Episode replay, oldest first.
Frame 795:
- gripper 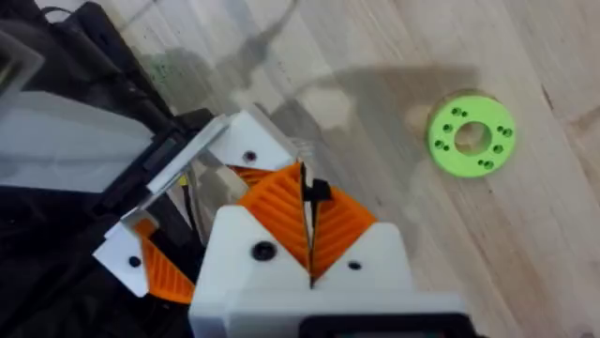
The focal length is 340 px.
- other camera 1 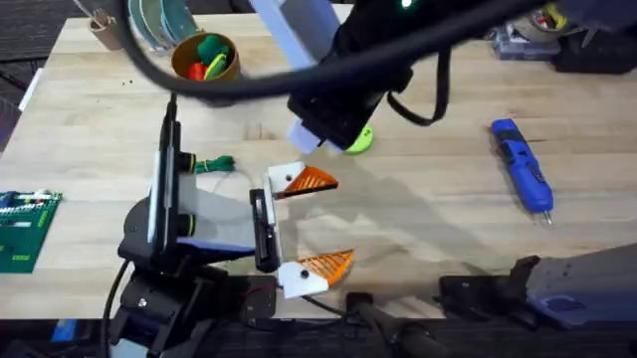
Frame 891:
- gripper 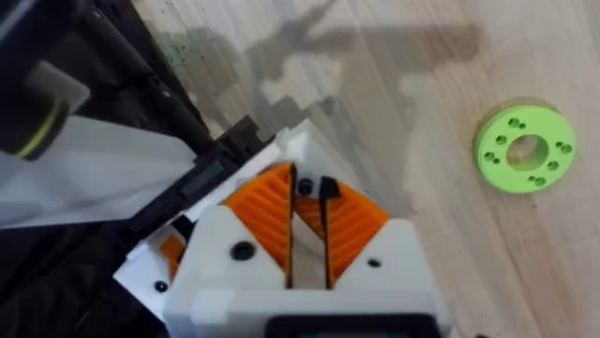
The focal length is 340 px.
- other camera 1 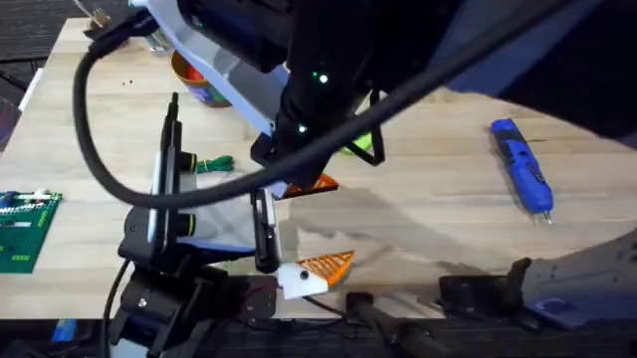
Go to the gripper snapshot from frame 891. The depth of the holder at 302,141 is 0.192m.
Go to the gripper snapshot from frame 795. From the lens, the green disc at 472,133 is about 0.380m away.
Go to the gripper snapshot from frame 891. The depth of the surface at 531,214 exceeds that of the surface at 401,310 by 0.265m.
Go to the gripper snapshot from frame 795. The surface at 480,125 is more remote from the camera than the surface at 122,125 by 0.159m.
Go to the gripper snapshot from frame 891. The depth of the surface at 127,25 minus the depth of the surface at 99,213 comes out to 0.172m.
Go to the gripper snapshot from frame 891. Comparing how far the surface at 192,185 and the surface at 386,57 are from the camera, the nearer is the surface at 192,185.
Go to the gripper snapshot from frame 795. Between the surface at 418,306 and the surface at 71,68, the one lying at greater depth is the surface at 71,68.
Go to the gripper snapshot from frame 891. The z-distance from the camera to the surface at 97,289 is 1.277m.
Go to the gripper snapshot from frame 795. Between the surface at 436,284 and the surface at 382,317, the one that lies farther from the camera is the surface at 436,284.
